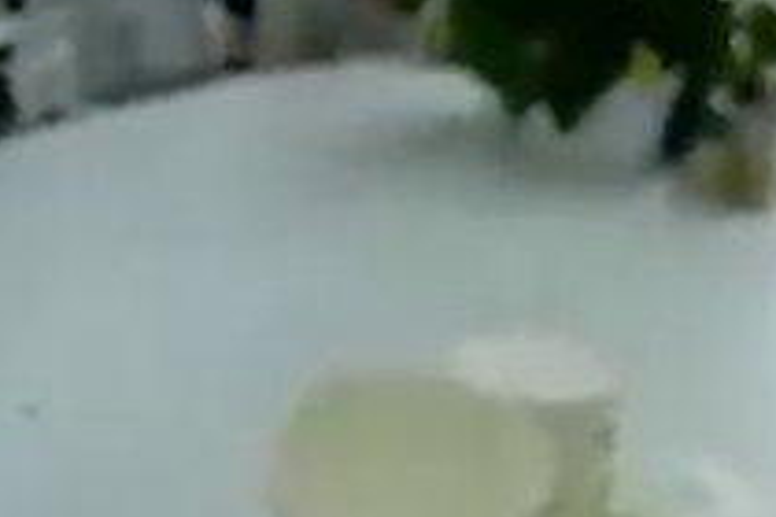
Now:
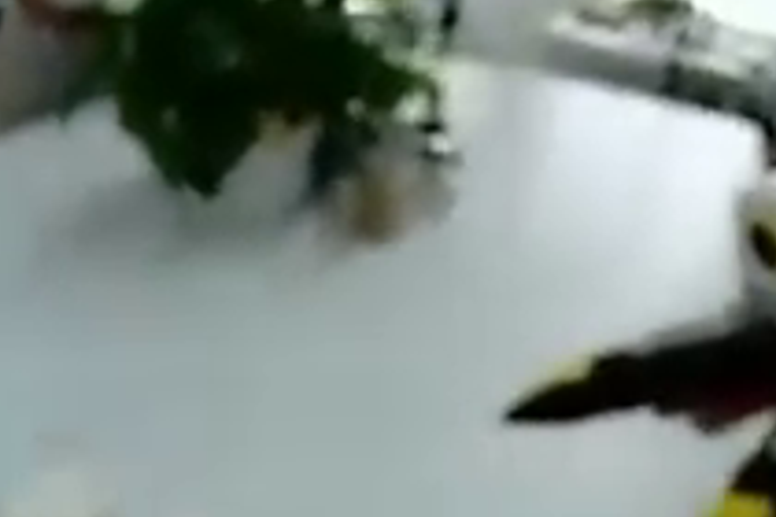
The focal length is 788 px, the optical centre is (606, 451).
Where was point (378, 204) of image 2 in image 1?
[747, 172]
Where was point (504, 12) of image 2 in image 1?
hidden
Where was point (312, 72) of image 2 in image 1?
[693, 11]
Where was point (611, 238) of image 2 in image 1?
out of view
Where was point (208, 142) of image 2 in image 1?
[572, 68]
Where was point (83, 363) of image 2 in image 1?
[430, 273]
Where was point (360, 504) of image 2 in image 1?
out of view
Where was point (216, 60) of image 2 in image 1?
out of view
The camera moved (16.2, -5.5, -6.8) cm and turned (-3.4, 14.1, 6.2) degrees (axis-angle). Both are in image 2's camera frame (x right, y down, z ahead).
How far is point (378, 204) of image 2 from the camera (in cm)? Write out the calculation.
In image 1: (747, 172)
Lens distortion: too large to triangulate
Depth by eye ≈ 74.4 cm
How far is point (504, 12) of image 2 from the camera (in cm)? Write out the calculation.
In image 1: hidden, so can't triangulate
Depth by eye ≈ 449.2 cm
